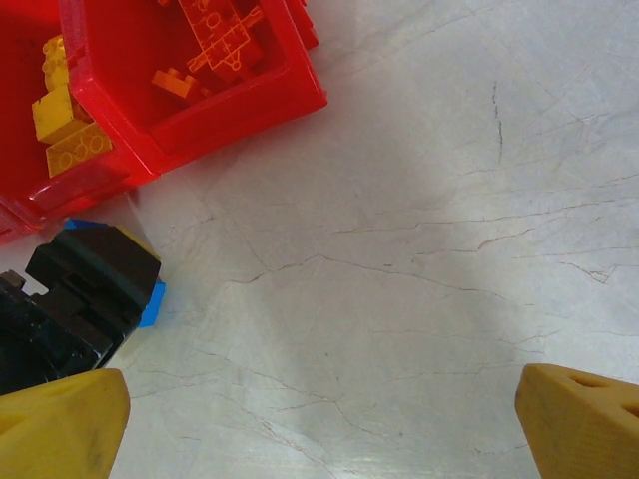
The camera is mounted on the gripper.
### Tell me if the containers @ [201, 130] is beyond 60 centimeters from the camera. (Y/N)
N

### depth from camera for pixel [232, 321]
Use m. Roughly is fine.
0.26 meters, roughly.

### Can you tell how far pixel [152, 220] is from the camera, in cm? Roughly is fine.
Depth: 29 centimeters.

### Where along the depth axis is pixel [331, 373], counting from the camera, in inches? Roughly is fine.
Around 9 inches.

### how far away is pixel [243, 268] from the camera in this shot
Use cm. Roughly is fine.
Around 26 centimeters.

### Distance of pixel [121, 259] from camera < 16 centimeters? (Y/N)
N

